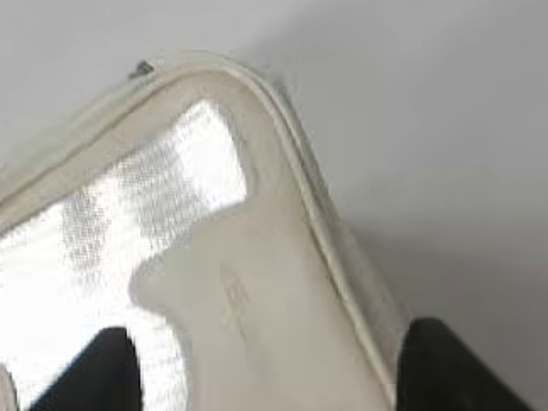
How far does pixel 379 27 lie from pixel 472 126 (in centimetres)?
7.1

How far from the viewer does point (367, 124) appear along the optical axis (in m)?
0.37

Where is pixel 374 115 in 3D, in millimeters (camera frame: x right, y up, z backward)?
(45, 40, -372)

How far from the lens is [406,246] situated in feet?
1.12

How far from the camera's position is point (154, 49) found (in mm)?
432

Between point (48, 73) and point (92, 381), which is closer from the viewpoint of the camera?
point (92, 381)

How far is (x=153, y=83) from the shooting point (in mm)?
278

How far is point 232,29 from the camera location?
41.9cm

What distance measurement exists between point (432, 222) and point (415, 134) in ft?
0.14

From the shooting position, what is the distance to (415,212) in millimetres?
345

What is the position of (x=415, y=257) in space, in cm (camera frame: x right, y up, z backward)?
(5.8, -2.1, -33.7)

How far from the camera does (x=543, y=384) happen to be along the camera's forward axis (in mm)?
300

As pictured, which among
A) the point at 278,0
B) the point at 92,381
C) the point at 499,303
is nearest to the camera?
the point at 92,381

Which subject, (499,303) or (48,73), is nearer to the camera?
(499,303)

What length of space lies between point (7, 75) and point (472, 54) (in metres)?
0.25

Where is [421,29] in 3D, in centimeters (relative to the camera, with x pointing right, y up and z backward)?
(6.8, 8.1, -38.2)

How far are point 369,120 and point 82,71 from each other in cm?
16.5

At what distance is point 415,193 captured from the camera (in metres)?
0.35

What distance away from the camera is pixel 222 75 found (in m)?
0.27

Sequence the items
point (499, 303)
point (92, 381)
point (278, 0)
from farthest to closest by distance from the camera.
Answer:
point (278, 0) → point (499, 303) → point (92, 381)

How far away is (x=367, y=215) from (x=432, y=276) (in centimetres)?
4.0

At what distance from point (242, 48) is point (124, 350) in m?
0.32
